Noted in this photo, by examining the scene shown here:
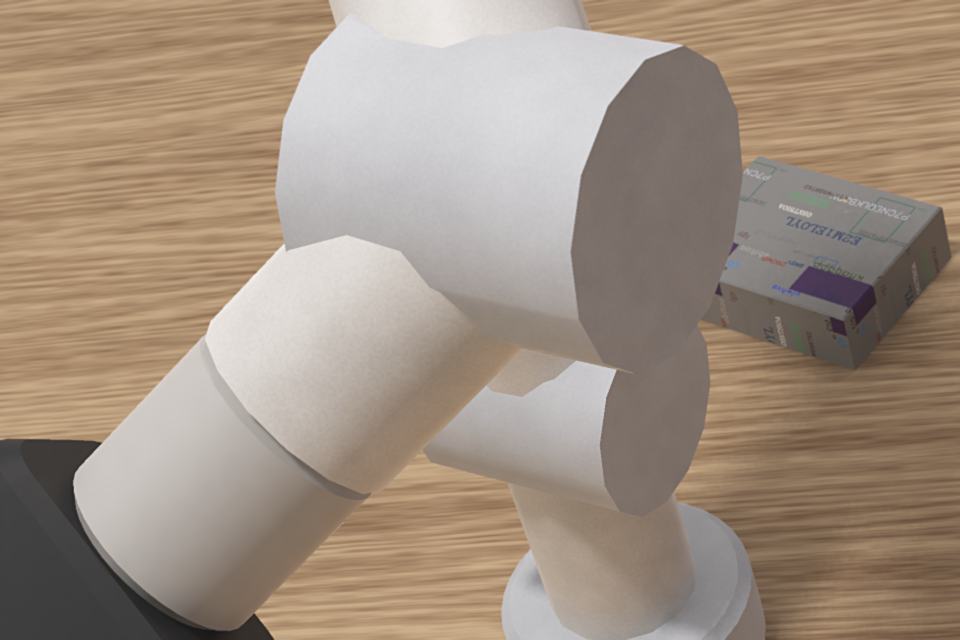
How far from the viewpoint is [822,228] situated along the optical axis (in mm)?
1098

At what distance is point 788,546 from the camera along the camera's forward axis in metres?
1.012

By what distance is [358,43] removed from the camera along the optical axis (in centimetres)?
58.5

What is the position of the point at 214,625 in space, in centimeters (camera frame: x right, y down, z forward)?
(-5.9, 6.7, 60.5)

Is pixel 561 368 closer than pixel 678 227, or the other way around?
pixel 678 227

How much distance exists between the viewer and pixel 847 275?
1073 millimetres

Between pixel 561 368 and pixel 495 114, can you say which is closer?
pixel 495 114

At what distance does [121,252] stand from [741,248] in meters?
0.309

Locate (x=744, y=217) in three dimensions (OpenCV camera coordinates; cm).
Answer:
(10.7, -4.2, 111.5)

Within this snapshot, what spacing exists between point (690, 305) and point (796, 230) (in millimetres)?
519

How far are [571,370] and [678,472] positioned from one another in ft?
0.210

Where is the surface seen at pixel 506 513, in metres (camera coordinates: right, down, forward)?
(0.010, 0.075, 1.063)

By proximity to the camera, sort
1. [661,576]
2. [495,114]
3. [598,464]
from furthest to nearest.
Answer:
[661,576], [598,464], [495,114]

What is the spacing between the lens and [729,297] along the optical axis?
109.4cm

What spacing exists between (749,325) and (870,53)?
0.609 feet

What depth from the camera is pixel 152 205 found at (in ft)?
4.183

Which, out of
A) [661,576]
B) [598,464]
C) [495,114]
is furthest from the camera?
[661,576]

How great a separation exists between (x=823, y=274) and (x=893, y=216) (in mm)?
41

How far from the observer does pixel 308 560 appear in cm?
107.2

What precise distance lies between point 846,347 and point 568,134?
0.535 m

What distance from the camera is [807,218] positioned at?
1.105 m

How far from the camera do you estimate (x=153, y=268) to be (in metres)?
1.239

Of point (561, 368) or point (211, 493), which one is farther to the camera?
point (561, 368)
